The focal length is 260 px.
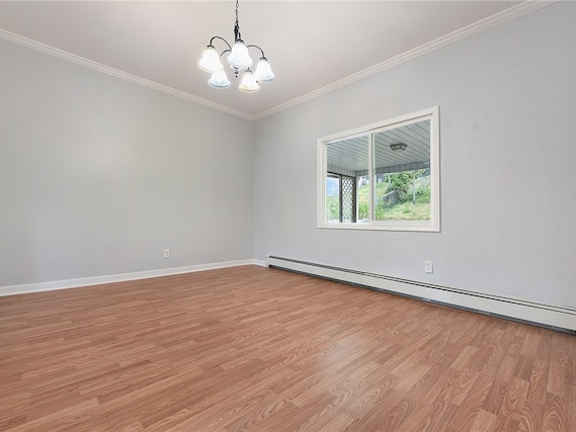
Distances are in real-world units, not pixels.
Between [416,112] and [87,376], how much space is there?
11.9ft

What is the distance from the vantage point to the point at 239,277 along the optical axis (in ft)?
13.1

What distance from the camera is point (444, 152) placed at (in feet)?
8.96

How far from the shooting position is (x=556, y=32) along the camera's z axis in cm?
212

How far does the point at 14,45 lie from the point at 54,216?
6.39ft

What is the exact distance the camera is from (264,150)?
507cm

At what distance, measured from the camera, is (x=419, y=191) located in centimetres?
300

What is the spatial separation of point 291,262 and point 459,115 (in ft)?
9.89

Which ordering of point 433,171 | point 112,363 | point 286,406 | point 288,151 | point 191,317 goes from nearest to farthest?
point 286,406 → point 112,363 → point 191,317 → point 433,171 → point 288,151

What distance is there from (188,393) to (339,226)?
113 inches

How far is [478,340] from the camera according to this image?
1.86 metres

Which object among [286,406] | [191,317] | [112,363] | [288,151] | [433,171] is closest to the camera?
[286,406]

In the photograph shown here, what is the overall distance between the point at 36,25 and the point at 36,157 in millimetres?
1386

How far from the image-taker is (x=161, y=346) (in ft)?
6.02

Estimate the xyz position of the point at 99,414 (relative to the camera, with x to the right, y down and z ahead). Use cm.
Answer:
(-83, 88, 119)

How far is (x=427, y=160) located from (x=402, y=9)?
1.50 m

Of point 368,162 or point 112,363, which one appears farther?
point 368,162

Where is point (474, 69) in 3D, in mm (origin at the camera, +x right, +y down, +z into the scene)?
(1884, -1482, 2554)

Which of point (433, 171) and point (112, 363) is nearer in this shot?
point (112, 363)

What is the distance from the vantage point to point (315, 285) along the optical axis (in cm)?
352

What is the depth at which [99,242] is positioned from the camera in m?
3.59

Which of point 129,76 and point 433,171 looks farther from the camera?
point 129,76

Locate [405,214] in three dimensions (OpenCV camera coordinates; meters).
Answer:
(1.44, -0.01, 3.13)
